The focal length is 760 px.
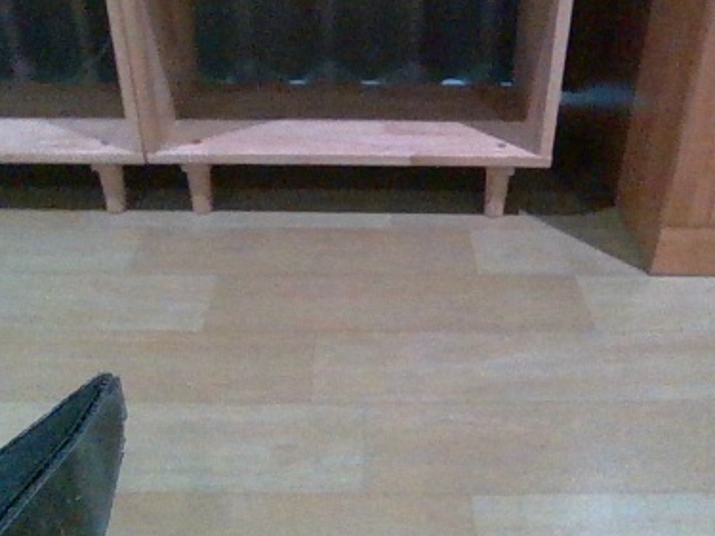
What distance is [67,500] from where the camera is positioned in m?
0.085

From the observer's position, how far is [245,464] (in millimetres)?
783

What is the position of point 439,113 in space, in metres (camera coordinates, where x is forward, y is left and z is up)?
(1.322, -0.144, 0.272)

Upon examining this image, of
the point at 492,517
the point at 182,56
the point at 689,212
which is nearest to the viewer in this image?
the point at 492,517

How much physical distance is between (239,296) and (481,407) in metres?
0.357

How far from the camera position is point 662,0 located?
0.983 metres

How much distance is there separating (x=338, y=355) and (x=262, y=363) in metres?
0.091

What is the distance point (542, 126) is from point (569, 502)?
0.605m

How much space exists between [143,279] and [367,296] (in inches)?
12.07

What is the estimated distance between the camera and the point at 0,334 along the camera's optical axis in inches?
37.18

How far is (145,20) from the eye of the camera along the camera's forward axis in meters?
1.103

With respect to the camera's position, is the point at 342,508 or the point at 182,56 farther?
the point at 182,56

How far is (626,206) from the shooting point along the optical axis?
1.142 meters

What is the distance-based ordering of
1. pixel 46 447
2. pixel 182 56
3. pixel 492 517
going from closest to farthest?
pixel 46 447, pixel 492 517, pixel 182 56

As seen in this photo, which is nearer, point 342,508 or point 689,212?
point 342,508

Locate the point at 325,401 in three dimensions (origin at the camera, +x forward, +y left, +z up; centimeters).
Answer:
(85.8, 3.6, -14.8)

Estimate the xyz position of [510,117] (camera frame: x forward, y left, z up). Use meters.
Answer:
(1.318, -0.267, 0.265)

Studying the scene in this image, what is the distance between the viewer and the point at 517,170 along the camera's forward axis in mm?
1297

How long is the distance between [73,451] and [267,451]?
2.409 ft

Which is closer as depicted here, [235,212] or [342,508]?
[342,508]

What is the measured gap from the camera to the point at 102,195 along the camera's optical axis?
1.235 metres

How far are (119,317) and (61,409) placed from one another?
0.926 metres

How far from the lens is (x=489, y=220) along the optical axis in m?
1.188
